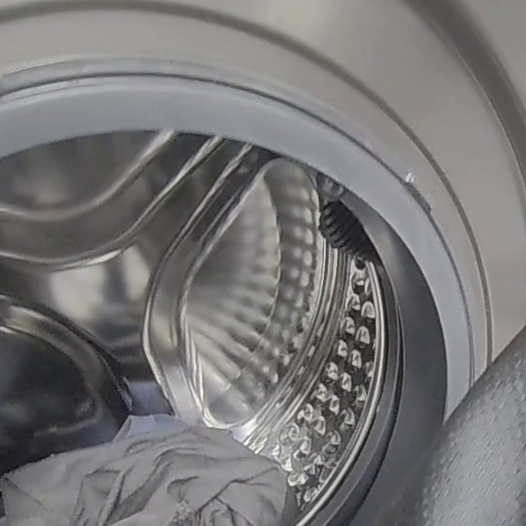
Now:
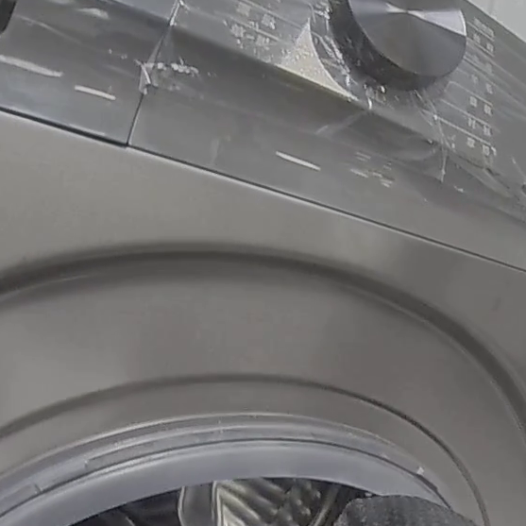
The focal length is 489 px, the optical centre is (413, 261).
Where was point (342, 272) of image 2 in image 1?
out of view
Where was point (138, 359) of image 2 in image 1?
out of view
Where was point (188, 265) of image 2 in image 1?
out of view
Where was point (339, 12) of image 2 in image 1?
out of view
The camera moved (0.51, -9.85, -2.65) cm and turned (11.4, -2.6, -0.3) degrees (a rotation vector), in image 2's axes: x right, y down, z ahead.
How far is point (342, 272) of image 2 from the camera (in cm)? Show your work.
Match in image 1: out of view, so can't triangulate
Estimated depth: about 19.5 cm
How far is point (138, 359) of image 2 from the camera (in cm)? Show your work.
Match in image 1: out of view, so can't triangulate
Estimated depth: about 15.9 cm
